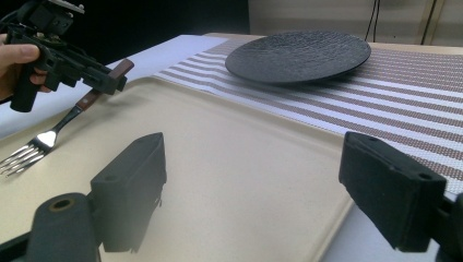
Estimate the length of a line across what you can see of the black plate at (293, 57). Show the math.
Actual size ≈ 20.0 cm
Edges: (226, 61), (369, 53)
Apparent size = √((369 - 226)² + (61 - 53)²) = 143 px
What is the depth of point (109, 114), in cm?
33.8
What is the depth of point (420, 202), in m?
0.06
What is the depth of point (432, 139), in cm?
19.9
